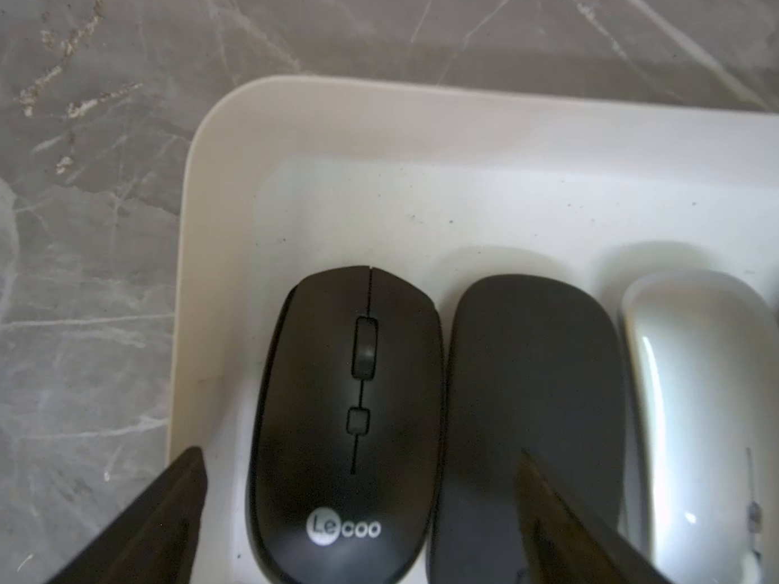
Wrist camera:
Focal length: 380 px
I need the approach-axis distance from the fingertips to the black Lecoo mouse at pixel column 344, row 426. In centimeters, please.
1.4 cm
